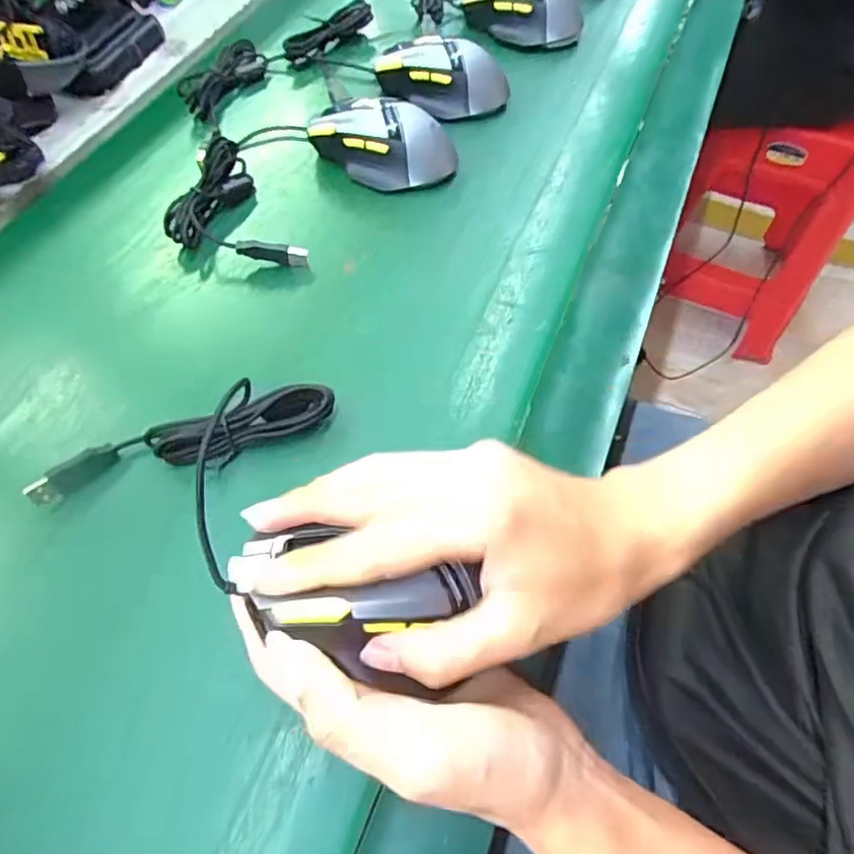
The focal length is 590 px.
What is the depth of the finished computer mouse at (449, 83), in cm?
50.3
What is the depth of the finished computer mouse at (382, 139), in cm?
45.6
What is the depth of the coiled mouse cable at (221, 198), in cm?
42.0
